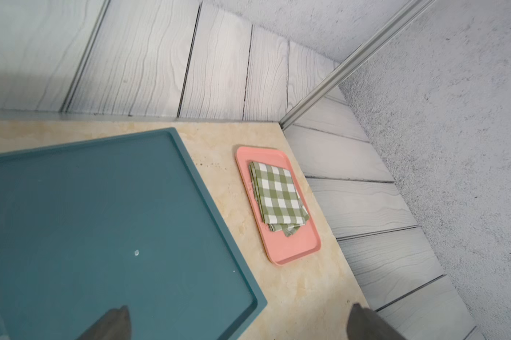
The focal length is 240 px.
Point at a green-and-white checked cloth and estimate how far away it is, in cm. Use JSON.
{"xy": [283, 212], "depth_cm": 64.7}
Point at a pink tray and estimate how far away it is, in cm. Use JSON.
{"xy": [286, 250], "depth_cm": 61.0}
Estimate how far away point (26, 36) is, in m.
0.313
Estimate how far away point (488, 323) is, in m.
0.590
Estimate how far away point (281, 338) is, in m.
0.500
